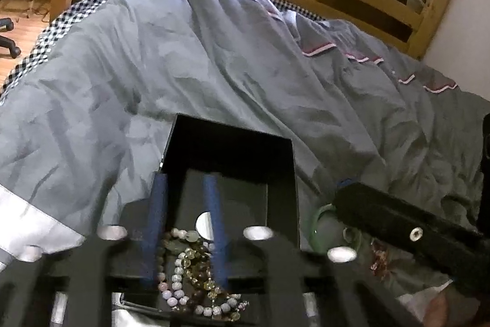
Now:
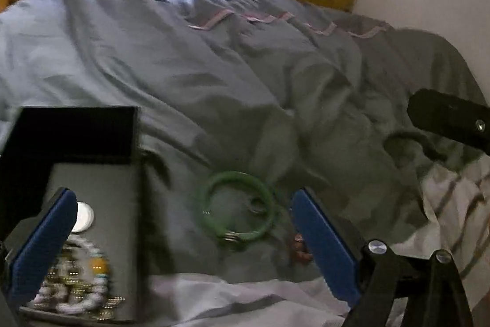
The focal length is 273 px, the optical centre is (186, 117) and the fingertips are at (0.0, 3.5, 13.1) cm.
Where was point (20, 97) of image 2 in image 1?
[153, 93]
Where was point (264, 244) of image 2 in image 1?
[353, 265]
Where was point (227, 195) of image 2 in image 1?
[330, 223]
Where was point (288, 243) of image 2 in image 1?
[366, 268]
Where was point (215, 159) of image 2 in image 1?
[326, 192]
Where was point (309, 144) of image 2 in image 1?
[393, 191]
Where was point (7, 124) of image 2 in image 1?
[135, 117]
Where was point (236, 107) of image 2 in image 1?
[347, 149]
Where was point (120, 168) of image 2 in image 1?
[250, 185]
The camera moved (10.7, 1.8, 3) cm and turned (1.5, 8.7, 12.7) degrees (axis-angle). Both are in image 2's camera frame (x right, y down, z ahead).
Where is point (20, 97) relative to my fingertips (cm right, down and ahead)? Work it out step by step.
Match in image 1: (153, 93)
Lens distortion: too large to triangulate
Depth ≈ 28.3 cm
Right of the camera ≈ -19.8 cm
Down from the camera ≈ -2.4 cm
Offset = (right, down, depth) - fingertips = (-19.8, -2.4, 28.3) - (0.0, 3.5, 13.1) = (-19.8, -5.9, 15.2) cm
Would closing now pinch that exact spot? no
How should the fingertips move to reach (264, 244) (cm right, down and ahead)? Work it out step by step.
Match in image 1: (353, 265)
Lens distortion: too large to triangulate
Depth ≈ 22.1 cm
Right of the camera ≈ 7.0 cm
Down from the camera ≈ 11.4 cm
Offset = (right, down, depth) - fingertips = (7.0, 11.4, 22.1) - (0.0, 3.5, 13.1) = (7.0, 7.9, 9.0) cm
Would closing now pinch that exact spot? no
